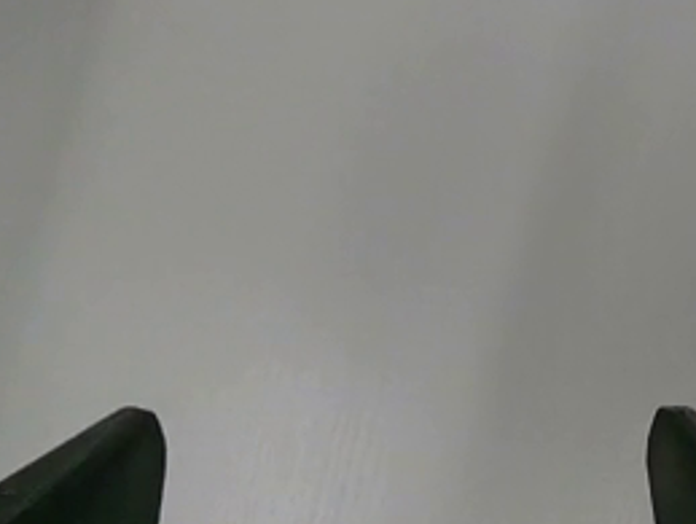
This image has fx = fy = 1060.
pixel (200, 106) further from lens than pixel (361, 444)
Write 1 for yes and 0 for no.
1
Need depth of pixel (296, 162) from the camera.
around 46.5 cm
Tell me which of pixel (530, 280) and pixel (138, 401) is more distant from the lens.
pixel (138, 401)
